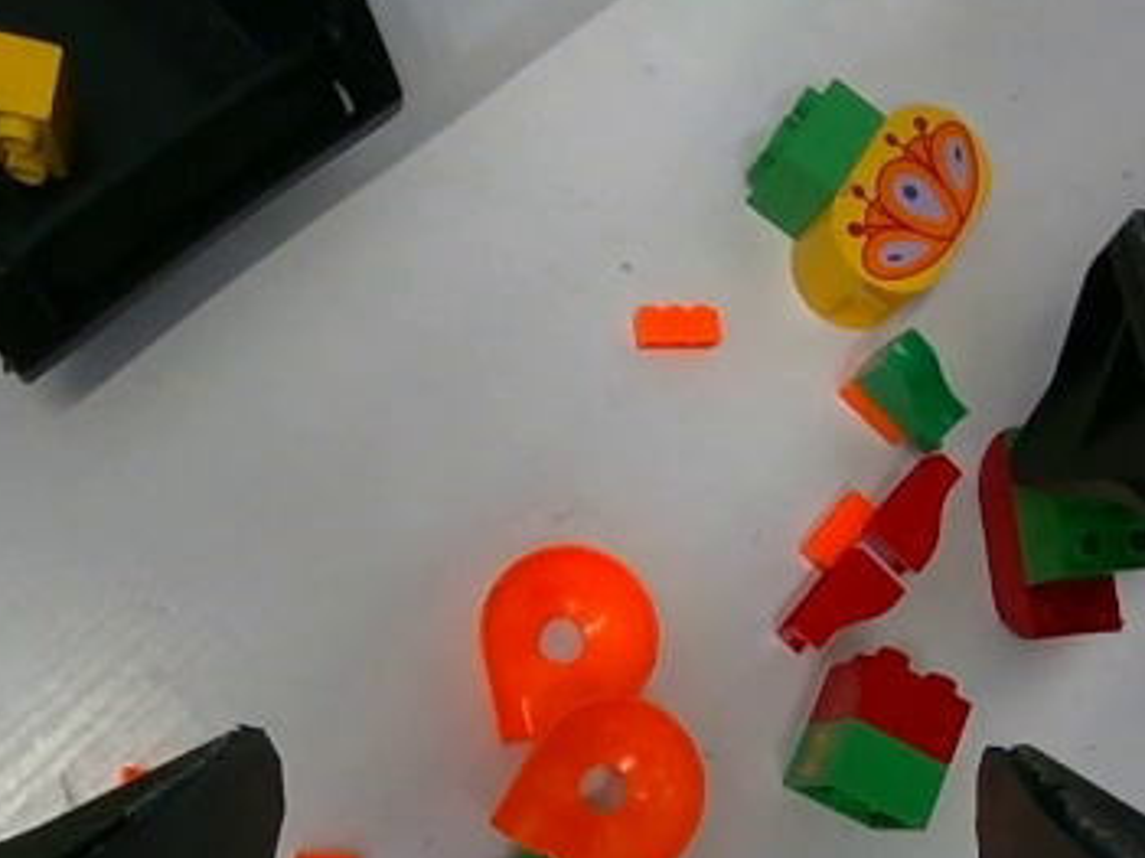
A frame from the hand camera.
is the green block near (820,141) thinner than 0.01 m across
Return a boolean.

false

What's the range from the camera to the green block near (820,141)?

about 0.363 m

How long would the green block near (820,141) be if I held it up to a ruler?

about 0.043 m

